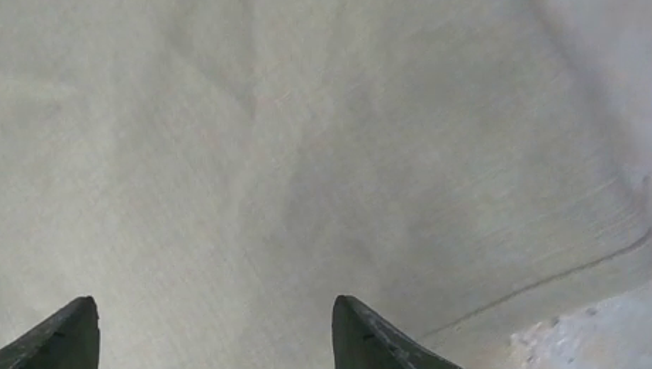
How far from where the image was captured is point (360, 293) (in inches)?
8.03

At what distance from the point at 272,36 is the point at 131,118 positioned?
0.058 m

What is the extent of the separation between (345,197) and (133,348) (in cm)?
9.9

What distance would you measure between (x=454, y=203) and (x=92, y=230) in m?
0.128

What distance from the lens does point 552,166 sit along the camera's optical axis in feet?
0.620

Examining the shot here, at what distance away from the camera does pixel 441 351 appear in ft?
0.661

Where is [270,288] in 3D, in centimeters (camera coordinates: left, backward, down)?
(2.0, -20.9, 3.6)

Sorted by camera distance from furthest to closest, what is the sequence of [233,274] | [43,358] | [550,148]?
1. [233,274]
2. [550,148]
3. [43,358]

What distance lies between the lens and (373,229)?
201mm

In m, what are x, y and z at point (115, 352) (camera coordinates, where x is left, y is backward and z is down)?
(0.080, -0.223, 0.064)

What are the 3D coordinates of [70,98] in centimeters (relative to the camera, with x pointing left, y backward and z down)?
(9.3, -21.4, -3.1)

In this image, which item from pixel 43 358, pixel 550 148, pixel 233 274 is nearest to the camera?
pixel 43 358

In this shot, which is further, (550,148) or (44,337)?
(550,148)

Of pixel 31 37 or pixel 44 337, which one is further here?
pixel 31 37

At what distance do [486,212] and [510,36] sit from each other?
0.168 ft

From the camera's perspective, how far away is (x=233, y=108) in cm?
20.4

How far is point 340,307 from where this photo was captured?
14.2 centimetres

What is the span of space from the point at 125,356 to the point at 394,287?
0.105 meters

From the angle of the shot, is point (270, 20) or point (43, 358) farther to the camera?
point (270, 20)

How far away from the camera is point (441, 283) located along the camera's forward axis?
7.83 inches

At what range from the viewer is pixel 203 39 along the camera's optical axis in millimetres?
203

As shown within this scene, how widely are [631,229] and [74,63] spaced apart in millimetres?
186

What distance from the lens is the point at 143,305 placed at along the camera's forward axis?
218 mm
